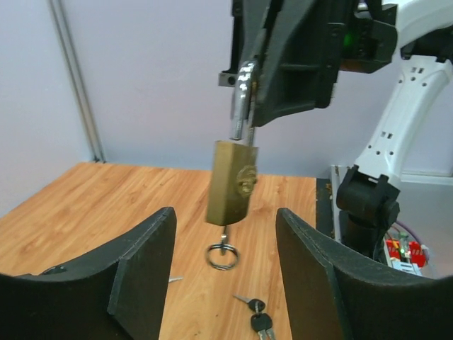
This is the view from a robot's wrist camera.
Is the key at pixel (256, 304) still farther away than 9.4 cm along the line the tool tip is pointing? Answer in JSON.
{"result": false}
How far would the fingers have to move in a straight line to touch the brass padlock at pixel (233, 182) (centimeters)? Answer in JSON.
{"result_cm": 3.8}
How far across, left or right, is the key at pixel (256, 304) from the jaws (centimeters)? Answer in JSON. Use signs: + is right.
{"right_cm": 4.7}
